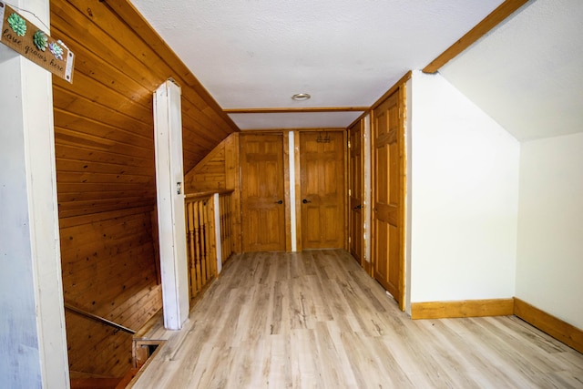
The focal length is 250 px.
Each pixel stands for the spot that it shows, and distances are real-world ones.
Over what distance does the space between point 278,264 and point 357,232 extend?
125cm

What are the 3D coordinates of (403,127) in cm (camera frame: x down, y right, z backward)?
(-57, 96, -213)

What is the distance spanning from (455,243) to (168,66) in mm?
2623

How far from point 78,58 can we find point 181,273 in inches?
60.7

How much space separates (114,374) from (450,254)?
166 inches

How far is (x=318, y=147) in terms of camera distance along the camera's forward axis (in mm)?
4195

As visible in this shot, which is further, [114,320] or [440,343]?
[114,320]

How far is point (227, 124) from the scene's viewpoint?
11.2 ft

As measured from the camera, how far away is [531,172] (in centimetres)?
197

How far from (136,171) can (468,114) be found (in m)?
3.22

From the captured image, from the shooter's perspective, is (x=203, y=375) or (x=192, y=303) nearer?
(x=203, y=375)

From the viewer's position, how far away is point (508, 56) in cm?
153

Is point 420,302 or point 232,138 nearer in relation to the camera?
point 420,302

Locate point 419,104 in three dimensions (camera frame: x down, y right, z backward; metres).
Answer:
(-0.73, 1.04, -2.01)

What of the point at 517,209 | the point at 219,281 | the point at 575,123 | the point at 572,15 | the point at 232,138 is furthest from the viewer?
the point at 232,138

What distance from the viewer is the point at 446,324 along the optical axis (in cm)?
199

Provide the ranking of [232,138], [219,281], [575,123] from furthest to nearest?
[232,138] → [219,281] → [575,123]

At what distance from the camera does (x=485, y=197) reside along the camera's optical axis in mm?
2070

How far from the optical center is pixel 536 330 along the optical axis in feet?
6.21

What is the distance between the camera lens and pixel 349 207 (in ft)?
13.4

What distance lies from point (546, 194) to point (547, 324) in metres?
0.97

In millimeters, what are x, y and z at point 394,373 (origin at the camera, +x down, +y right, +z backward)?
(1080, 625, -1493)

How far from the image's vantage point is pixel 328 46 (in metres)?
1.60
